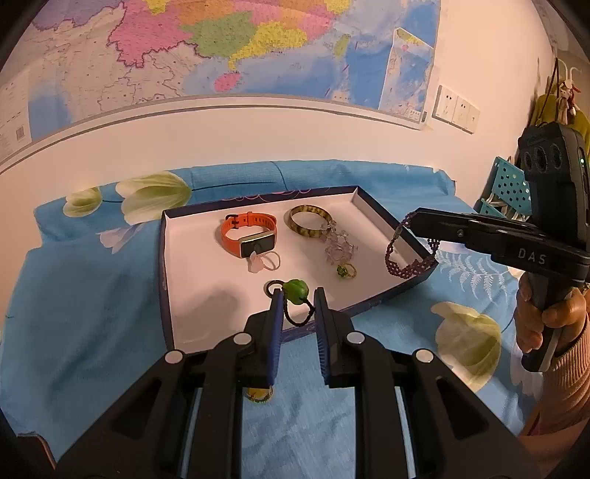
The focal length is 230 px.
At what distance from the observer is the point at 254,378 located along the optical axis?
0.214 feet

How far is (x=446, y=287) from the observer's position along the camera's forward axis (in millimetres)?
250

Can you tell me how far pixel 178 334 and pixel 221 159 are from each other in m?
0.26

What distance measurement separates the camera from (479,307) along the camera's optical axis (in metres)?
0.22

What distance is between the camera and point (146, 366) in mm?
134

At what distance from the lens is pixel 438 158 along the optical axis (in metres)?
0.51

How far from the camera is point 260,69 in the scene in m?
0.25

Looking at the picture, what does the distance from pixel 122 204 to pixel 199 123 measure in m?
0.17

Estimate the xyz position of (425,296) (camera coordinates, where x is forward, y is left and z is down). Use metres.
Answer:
(0.236, -0.155, 0.071)

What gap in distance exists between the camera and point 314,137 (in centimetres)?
36.0

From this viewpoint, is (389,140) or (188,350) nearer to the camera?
(188,350)

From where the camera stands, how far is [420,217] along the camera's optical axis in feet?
0.48

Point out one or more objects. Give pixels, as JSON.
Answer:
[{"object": "teal basket", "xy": [509, 188]}, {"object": "black ring", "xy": [273, 286]}, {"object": "purple beaded bracelet", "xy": [406, 265]}, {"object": "orange watch", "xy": [249, 236]}, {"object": "green ring", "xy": [345, 271]}, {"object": "pale bead bracelet", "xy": [339, 247]}]

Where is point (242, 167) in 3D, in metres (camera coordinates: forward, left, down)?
(0.333, 0.085, -0.109)

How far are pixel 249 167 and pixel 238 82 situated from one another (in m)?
0.14

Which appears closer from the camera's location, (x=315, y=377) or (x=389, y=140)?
(x=315, y=377)

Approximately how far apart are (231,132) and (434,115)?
18.03 inches

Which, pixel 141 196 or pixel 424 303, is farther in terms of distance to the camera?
pixel 141 196
